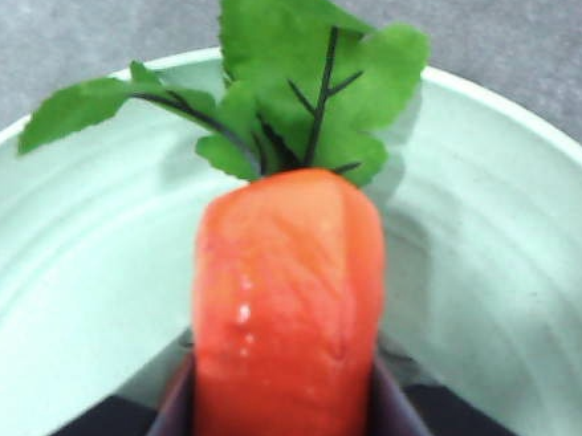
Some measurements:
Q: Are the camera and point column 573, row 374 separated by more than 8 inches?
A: nope
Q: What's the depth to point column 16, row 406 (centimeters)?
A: 14.9 centimeters.
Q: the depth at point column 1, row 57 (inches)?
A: Point column 1, row 57 sits about 7.7 inches away.
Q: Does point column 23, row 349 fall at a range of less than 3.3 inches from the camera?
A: nope
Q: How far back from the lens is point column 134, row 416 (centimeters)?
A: That's 8.9 centimeters.
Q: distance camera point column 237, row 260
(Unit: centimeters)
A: Estimated at 10.4 centimeters.
